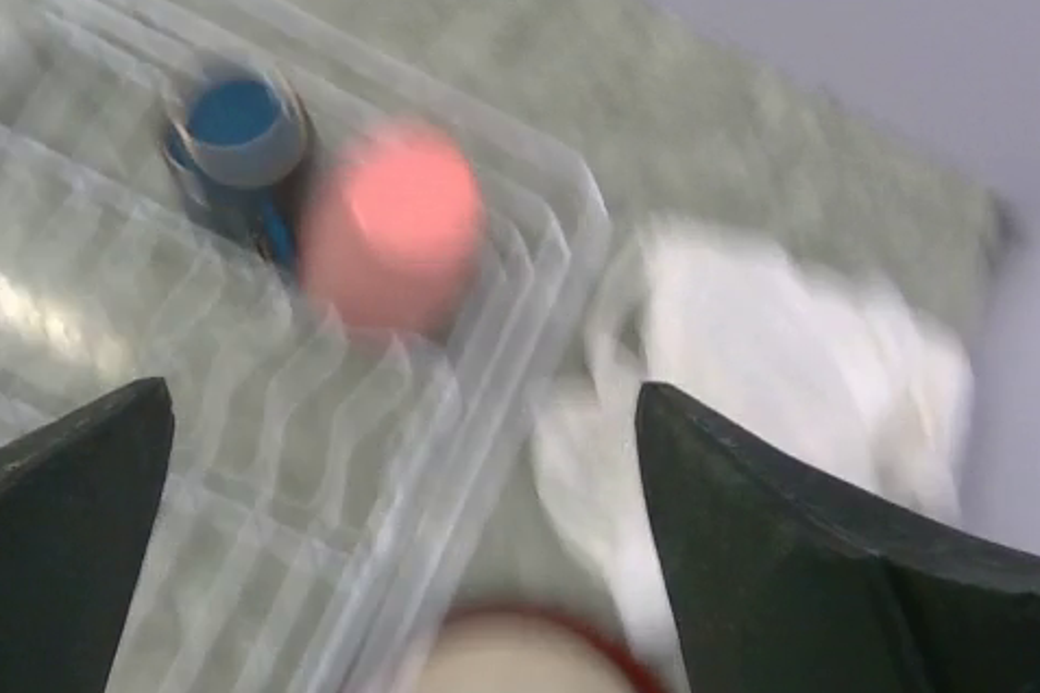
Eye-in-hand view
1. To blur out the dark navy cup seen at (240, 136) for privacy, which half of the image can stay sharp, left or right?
right
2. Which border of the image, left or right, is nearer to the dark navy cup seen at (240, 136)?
left
